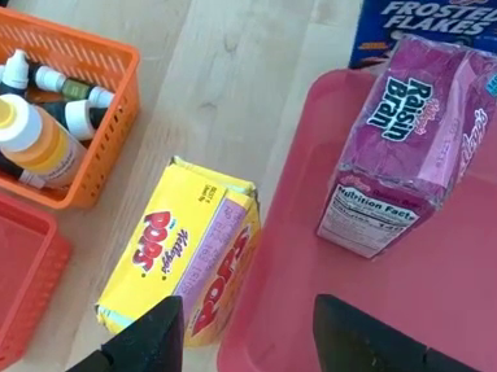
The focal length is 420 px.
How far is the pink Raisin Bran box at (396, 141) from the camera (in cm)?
16.1
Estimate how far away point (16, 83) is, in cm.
30.3
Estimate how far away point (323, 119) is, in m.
0.24
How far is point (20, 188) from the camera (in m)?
0.25
